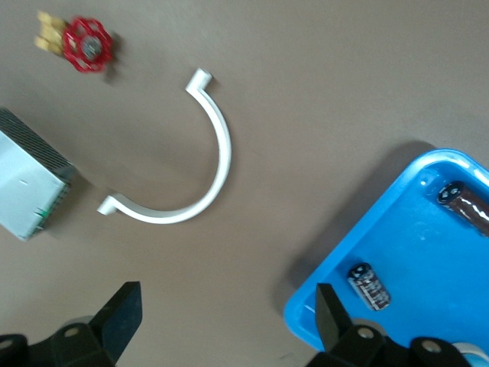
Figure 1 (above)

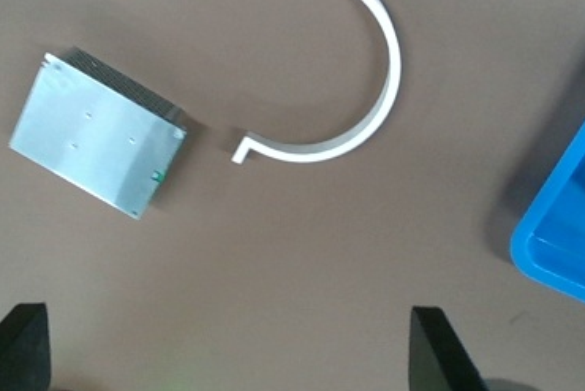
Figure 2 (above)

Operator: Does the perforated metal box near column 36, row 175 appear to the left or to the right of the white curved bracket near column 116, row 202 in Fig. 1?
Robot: left
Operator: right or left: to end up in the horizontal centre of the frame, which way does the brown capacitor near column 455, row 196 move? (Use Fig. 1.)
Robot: left
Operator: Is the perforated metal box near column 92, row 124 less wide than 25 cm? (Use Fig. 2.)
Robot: yes
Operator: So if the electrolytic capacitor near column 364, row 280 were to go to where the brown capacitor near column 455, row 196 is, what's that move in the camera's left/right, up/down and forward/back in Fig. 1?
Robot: 8.0 cm to the right / 9.2 cm up / 2.8 cm back
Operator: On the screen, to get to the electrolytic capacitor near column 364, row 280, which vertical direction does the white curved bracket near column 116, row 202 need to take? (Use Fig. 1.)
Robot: down
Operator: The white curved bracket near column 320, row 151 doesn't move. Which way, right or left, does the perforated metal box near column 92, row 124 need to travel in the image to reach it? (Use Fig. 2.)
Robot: right
